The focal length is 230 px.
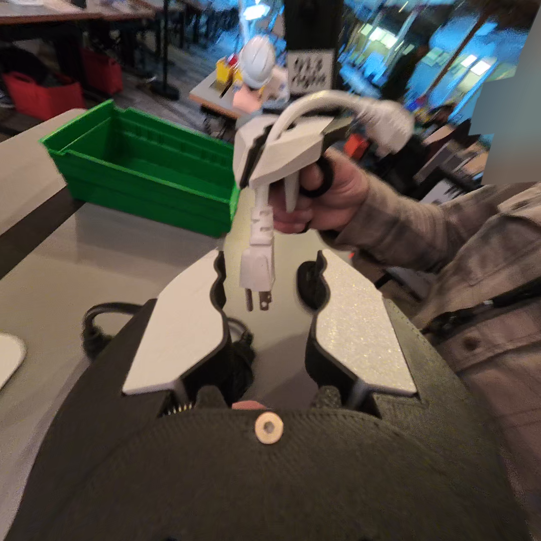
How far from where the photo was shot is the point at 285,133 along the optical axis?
0.144 metres

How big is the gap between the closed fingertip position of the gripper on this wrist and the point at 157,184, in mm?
317

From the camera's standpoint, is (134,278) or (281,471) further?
(134,278)

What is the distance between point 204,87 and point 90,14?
4.452ft

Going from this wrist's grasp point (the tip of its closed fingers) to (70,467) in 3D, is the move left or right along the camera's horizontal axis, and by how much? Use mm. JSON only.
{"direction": "left", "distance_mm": 41}

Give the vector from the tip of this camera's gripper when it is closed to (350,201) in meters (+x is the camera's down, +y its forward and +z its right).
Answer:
(-0.062, 0.100, 0.085)

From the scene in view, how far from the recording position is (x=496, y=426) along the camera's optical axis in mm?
187

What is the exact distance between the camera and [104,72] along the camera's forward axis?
2422mm

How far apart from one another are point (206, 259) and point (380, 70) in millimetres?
6727

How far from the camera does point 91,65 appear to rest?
2.396 metres

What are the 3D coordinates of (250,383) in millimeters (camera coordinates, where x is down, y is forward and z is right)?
(154, 308, -27)

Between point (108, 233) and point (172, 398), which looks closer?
point (172, 398)

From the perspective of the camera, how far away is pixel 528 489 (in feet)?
0.547

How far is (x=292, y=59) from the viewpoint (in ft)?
0.639

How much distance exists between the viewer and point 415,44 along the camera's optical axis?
448.7 cm

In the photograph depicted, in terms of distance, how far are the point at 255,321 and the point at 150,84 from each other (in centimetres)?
391.2

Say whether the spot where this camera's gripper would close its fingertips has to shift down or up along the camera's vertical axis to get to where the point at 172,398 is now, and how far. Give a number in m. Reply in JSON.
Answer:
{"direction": "down", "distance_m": 0.045}

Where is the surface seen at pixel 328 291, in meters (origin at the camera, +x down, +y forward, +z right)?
(0.009, 0.094, 0.024)

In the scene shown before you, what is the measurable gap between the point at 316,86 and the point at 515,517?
26.9 centimetres

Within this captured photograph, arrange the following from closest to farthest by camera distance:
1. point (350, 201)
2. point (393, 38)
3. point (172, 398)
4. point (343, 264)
point (172, 398), point (343, 264), point (350, 201), point (393, 38)

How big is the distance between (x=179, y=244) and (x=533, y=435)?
0.479 metres

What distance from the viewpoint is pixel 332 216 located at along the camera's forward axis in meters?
0.255

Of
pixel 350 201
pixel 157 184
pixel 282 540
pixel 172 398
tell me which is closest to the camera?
pixel 282 540

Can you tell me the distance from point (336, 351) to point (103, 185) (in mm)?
461

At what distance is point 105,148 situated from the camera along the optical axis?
465mm

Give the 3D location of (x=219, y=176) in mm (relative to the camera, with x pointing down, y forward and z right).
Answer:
(-232, 559, -127)

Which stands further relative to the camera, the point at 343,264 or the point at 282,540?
the point at 343,264
